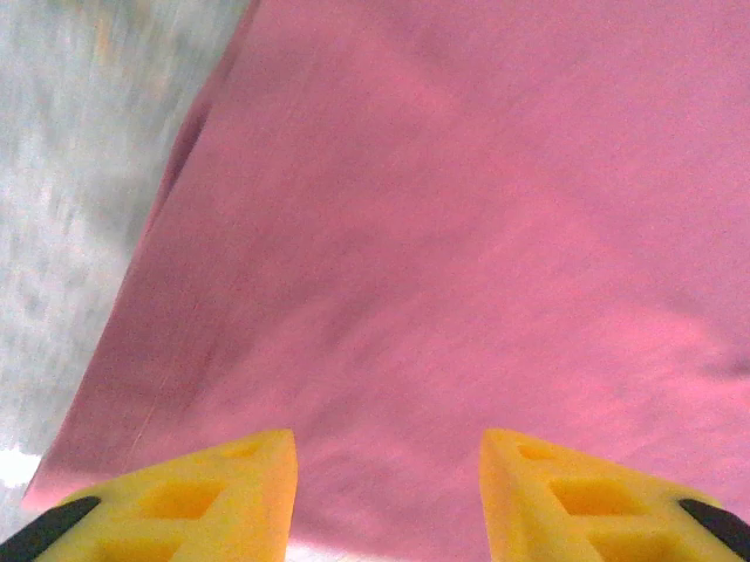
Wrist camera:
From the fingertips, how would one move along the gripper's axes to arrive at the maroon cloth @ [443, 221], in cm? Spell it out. Two centimetres to the right, three centimetres up, six centimetres forward.
